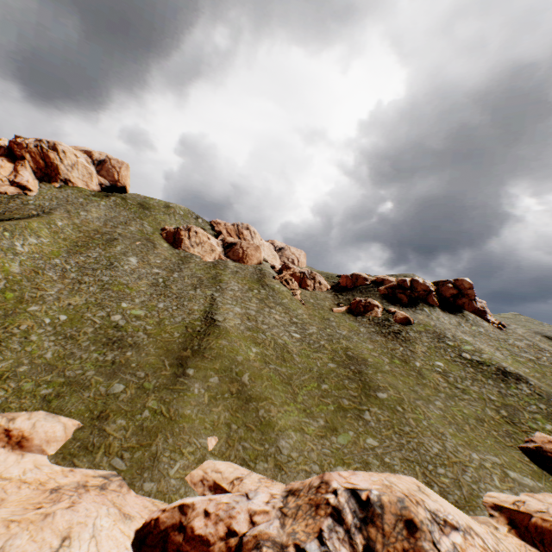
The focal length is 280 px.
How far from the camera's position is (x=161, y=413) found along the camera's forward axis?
23188mm

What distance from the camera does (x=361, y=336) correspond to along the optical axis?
45.1 meters

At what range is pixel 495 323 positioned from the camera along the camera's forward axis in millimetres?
55500

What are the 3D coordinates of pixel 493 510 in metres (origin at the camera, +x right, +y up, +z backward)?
(15.18, -16.32, -19.23)

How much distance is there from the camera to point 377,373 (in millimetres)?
34750

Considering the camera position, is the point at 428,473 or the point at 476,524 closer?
the point at 476,524

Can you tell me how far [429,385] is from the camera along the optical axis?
34.2 meters

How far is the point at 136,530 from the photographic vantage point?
44.9 ft

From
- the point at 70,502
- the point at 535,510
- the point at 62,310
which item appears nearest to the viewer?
the point at 70,502

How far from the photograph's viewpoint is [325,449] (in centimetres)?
2292

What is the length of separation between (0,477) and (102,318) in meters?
21.3

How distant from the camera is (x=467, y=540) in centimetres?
1298

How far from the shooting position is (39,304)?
34188mm

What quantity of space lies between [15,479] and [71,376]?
11386 millimetres

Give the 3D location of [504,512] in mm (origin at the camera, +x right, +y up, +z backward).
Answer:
(15660, -16191, -18875)

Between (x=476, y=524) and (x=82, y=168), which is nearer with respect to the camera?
(x=476, y=524)

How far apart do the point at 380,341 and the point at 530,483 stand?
22.6 metres

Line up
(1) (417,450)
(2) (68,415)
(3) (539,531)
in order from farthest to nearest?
(1) (417,450), (2) (68,415), (3) (539,531)

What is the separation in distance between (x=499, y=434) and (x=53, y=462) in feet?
128

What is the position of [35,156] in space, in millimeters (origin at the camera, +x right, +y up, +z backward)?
(-57495, 28593, -66062)

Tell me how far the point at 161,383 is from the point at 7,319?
64.8 ft

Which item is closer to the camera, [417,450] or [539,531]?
[539,531]

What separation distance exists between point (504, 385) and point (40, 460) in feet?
159
